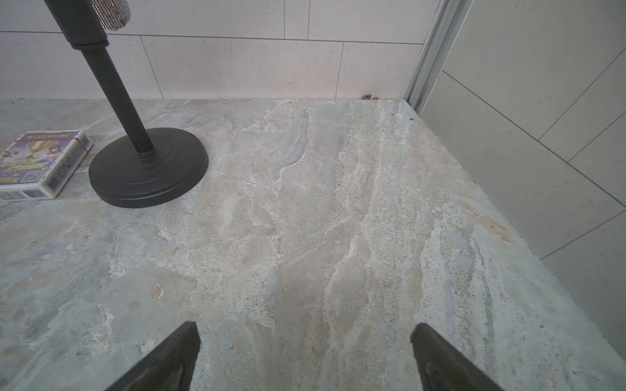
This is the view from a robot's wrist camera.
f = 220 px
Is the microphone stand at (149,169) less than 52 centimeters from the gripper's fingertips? Yep.
